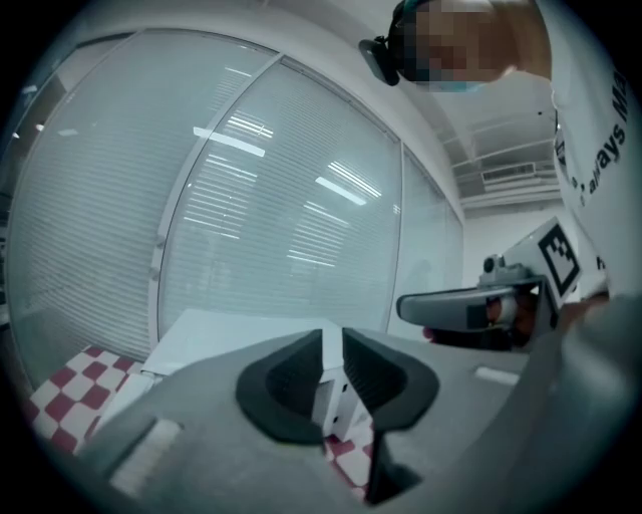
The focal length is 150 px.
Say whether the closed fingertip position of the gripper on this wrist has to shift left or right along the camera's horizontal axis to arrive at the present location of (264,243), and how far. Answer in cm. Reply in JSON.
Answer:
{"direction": "left", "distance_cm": 21.4}

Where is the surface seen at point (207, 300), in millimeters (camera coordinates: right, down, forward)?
(-370, 140, 403)

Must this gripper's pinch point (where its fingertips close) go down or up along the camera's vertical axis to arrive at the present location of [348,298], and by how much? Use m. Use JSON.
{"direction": "down", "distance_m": 0.151}

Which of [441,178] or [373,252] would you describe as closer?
[373,252]

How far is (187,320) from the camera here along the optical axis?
1.074 ft

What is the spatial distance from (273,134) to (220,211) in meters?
0.38

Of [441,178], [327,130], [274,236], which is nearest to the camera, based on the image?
[274,236]

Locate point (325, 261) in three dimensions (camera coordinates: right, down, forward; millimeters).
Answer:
(9, 21, 644)

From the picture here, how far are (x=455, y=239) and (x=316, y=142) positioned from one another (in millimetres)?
2509

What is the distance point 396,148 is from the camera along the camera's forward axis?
998mm

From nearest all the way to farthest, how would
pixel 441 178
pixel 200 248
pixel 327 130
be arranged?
pixel 200 248 < pixel 327 130 < pixel 441 178

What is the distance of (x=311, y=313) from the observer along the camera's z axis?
609 mm

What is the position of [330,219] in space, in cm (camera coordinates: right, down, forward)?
(3.1, -16.5, 65.5)

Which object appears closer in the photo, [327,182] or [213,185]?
[213,185]

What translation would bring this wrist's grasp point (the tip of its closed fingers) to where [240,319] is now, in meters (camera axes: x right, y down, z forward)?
(-0.285, 0.157, 0.337)

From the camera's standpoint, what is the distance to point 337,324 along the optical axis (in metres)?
0.68

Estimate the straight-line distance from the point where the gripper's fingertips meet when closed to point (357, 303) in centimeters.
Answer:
68.9

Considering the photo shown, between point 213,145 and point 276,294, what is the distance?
1.920 ft

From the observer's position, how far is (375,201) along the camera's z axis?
2.704ft

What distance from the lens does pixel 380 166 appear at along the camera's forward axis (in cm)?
86.2

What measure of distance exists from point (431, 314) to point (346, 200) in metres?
0.68

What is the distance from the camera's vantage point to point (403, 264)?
98.7 centimetres

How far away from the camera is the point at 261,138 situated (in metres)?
0.47

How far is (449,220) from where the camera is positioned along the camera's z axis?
175.8 cm

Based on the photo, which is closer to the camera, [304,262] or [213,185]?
[213,185]

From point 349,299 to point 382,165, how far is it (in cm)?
87.2

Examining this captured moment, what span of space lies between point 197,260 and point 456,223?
10.244ft
